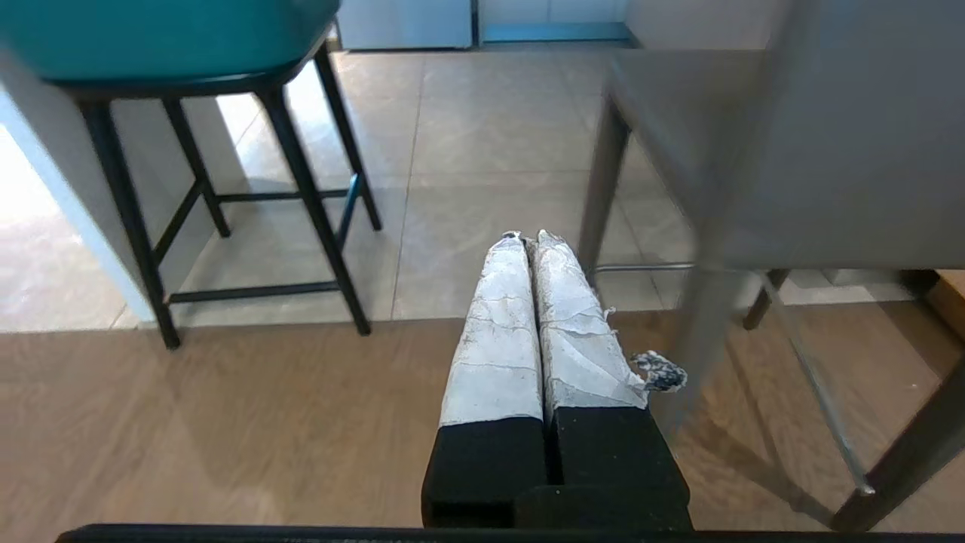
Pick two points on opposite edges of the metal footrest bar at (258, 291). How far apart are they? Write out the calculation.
True span: about 32.2 cm
Endpoints: (168, 298), (338, 286)
Span in pixels = sqrt((338 - 168)^2 + (298 - 286)^2) = 170 px
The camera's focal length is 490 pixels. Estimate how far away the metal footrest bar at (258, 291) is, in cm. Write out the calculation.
Distance = focal length * true span / span in pixels = 490 * 32.2 / 170 = 92.8 cm
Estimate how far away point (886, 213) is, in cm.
35.3
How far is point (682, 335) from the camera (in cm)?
45.8
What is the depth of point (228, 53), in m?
0.624
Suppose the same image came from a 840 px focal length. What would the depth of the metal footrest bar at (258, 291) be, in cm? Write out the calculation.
Distance = focal length * true span / span in pixels = 840 * 32.2 / 170 = 159.1 cm
